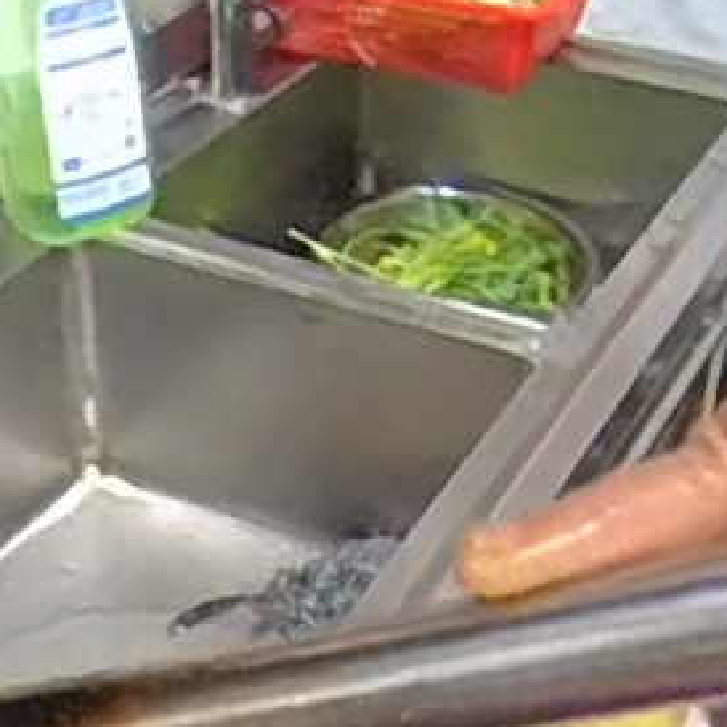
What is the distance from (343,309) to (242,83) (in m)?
0.422

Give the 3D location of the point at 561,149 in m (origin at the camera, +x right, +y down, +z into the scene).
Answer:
(0.200, -0.217, 1.701)

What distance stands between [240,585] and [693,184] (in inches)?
19.70

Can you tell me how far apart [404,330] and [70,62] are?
321 millimetres

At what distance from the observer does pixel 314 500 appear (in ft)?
4.599

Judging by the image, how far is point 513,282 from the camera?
1621mm

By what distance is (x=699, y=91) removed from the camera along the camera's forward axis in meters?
1.615

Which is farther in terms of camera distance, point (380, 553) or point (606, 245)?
point (606, 245)

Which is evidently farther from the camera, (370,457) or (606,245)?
(606,245)

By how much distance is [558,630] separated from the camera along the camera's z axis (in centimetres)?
26.1

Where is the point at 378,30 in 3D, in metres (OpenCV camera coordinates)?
(0.013, -0.311, 1.550)

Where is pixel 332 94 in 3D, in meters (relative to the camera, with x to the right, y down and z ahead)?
(-0.030, -0.265, 1.630)

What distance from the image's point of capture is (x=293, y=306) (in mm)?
1268

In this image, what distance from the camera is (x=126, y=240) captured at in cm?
128.4

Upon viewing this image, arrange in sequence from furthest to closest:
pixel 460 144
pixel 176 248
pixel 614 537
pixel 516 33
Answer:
1. pixel 460 144
2. pixel 516 33
3. pixel 176 248
4. pixel 614 537

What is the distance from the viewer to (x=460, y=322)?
121.3cm

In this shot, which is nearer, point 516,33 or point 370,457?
point 370,457

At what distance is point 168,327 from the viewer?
1.334m

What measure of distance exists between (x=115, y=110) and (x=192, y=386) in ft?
0.788

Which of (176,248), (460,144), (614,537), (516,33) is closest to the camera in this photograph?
(614,537)

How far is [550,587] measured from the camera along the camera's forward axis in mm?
262

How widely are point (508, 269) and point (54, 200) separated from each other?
51.9 cm

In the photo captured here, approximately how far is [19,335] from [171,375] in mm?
130
